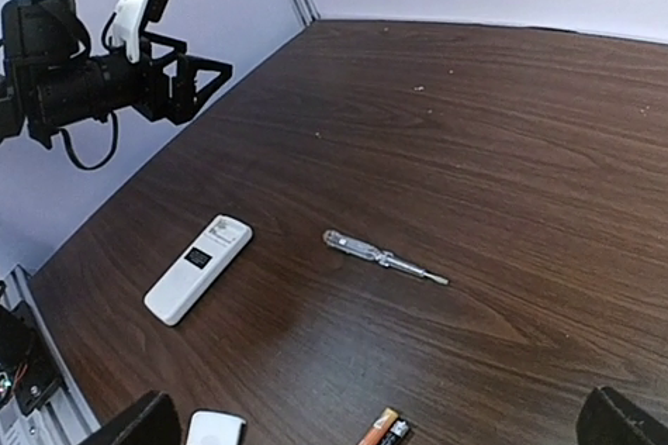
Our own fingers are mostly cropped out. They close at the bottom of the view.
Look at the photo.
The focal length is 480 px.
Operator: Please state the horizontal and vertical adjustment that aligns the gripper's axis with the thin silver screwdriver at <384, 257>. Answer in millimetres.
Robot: Move the gripper 8mm to the right and 146mm down.
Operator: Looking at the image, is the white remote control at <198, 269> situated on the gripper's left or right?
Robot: I'd say left.
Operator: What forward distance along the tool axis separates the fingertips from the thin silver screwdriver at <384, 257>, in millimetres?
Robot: 284mm from the fingertips.
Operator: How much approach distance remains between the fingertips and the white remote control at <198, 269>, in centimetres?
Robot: Close to 31.1cm.
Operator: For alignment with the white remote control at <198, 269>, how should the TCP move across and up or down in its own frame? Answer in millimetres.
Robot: To line the gripper up with the white remote control at <198, 269> in its own frame, it should move 177mm to the left and 185mm down.
